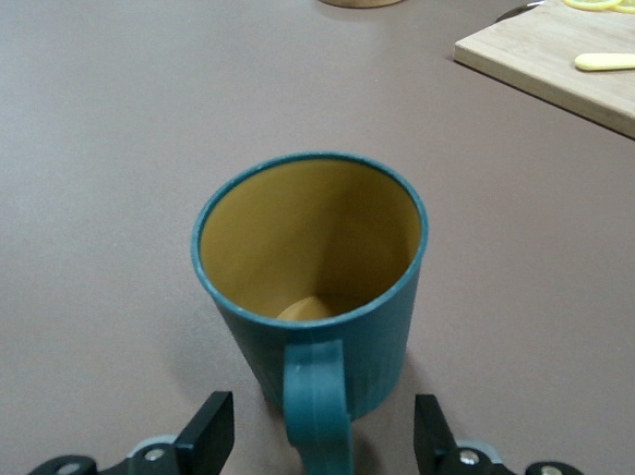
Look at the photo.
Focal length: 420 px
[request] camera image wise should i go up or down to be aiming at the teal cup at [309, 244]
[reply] up
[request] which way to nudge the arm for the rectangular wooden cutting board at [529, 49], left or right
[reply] right
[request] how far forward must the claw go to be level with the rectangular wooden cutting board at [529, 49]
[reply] approx. 25.4 cm
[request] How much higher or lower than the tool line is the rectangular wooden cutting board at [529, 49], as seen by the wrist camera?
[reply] 24.6 cm up
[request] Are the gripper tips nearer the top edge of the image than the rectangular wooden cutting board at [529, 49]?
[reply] no
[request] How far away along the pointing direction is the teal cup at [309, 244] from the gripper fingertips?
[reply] approx. 5.0 cm
